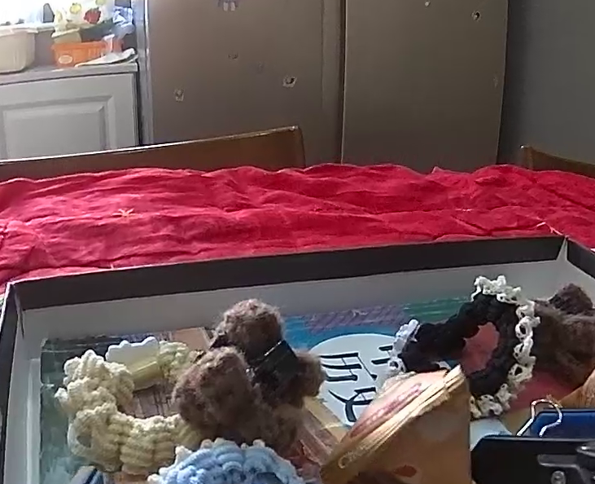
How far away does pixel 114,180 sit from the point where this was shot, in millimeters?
502 mm
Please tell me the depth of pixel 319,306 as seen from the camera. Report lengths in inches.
11.7 in
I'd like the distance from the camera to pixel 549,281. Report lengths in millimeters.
351 mm
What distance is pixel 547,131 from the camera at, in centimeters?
146.9 cm
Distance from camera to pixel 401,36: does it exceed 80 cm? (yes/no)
Yes
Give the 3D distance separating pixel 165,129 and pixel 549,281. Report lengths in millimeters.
1111 mm
